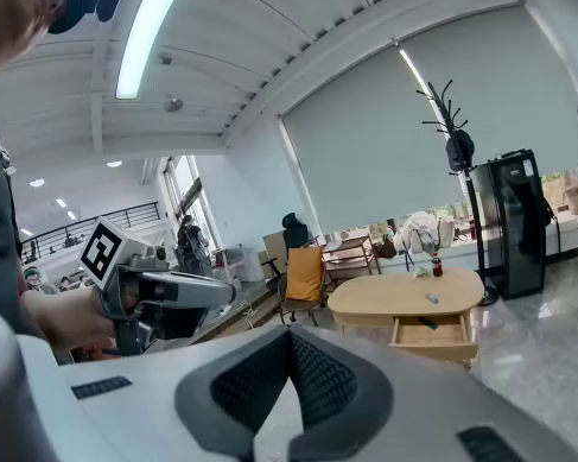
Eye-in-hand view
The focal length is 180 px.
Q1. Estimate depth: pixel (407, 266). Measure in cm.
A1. The depth of pixel (407, 266) is 162.1 cm.

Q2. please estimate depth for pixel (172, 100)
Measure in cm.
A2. Seen from the camera, pixel (172, 100) lies at a depth of 128.5 cm.

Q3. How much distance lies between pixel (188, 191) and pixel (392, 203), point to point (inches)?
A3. A string stretched from pixel (188, 191) to pixel (392, 203) would measure 211.3 in.

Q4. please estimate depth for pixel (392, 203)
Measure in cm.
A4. From the lens, pixel (392, 203) is about 179.9 cm away.

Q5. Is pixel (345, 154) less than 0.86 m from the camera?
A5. No

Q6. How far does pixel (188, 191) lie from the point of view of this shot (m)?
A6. The camera sees pixel (188, 191) at a depth of 5.014 m.

